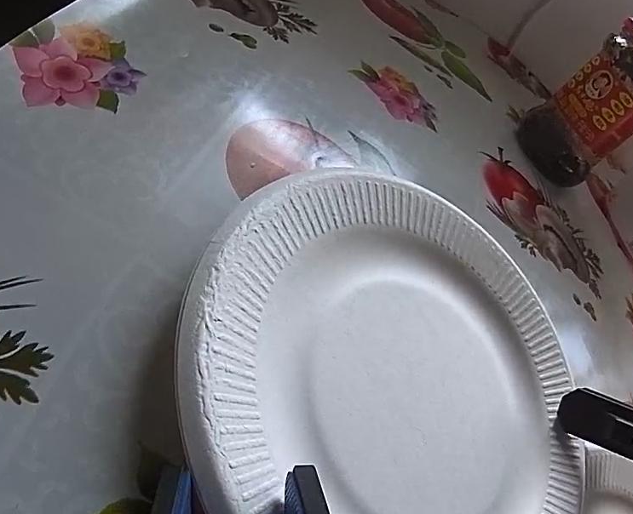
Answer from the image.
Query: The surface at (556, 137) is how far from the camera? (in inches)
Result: About 13.7 inches.
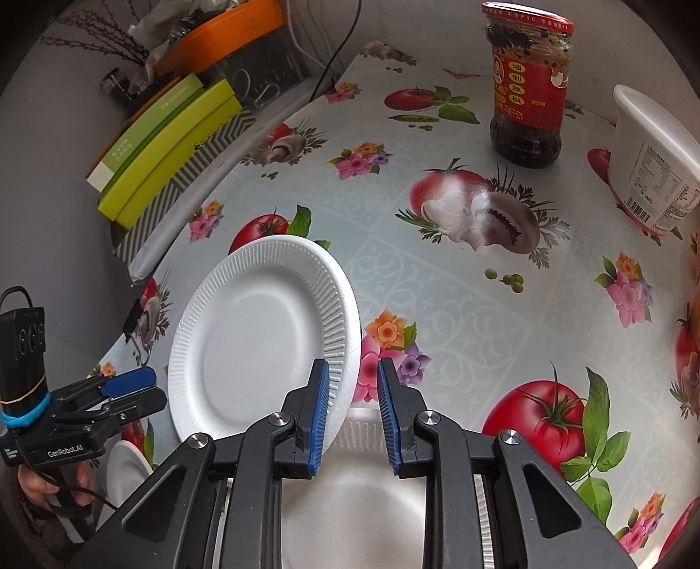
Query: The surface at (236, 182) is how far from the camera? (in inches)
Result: About 11.0 inches.
